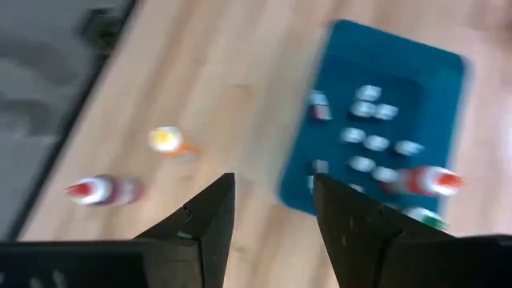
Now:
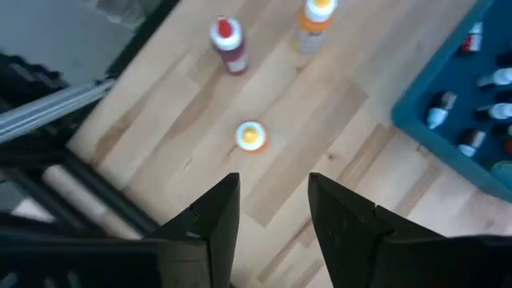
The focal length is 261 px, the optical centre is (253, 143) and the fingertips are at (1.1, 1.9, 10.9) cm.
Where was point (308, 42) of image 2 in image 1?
[186, 155]
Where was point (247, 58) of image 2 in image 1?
[133, 189]
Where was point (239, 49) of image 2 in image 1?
[114, 193]
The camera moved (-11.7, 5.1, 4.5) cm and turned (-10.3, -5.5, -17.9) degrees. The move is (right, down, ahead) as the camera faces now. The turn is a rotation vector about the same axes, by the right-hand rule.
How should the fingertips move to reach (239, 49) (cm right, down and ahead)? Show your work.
In image 1: (114, 193)
Lens distortion: small
With the camera's turn undone = (114, 193) rotated by (10.3, 5.5, 17.9) degrees = (144, 106)
Disparity in x = 144 - 239 = -95 px
Pixels from centre = 144 - 253 = -109 px
Depth = (focal length × move right - pixels from centre × move ahead) / disparity = (261 × (-11.7) - (-109) × 4.5) / (-95) = (-3053.7 - (-490.5)) / (-95) = -2563.2 / (-95) = 27.0 cm
Right of the camera = (x - centre x) × depth / focal length = (239 - 253) × 27.0 / 261 = -1.4 cm
Down from the camera = (y - centre y) × depth / focal length = (49 - 143) × 27.0 / 261 = -9.7 cm
From the fingertips = (right, down, depth) - fingertips = (-1.4, -9.7, 27.0) - (1.1, 1.9, 10.9) = (-2.5, -11.6, 16.1) cm
Would closing now pinch that exact spot? no
